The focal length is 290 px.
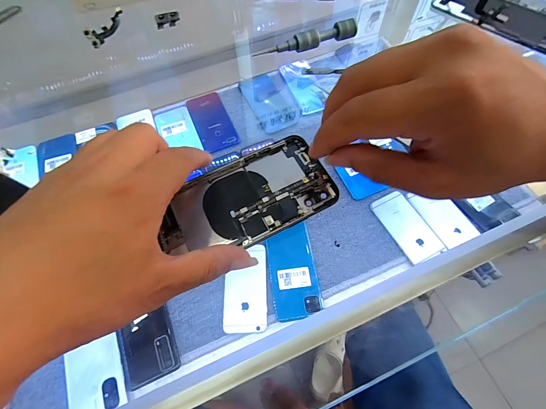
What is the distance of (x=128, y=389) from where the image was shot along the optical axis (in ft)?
1.309

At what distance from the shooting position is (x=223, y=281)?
1.528 feet

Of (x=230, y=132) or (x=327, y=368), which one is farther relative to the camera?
(x=327, y=368)

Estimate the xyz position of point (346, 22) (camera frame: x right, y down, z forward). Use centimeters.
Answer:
(7.4, -18.3, 28.9)

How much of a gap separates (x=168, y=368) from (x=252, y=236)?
316 millimetres

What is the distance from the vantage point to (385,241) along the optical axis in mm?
492

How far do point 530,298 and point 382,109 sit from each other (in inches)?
62.10

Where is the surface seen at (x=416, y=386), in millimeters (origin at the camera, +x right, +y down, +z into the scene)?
(232, 297, 472)

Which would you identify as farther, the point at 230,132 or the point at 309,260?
the point at 230,132

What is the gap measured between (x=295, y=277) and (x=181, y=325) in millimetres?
189

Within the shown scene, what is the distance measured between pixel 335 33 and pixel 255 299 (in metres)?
0.370

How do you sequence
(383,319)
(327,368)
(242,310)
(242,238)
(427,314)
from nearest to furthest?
(242,238), (242,310), (383,319), (327,368), (427,314)

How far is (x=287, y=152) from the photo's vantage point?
241 millimetres

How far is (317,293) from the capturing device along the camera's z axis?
1.469 feet

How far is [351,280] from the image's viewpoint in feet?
1.525

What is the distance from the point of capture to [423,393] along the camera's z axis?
0.465 meters

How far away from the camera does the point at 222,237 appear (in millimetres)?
212

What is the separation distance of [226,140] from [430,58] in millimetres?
479

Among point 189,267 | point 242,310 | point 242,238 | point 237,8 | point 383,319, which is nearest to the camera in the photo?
point 189,267

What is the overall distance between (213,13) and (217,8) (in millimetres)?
16

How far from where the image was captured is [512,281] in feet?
4.320

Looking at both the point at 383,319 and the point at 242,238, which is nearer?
the point at 242,238

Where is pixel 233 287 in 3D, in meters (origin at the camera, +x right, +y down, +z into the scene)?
(-0.063, 0.131, 0.456)
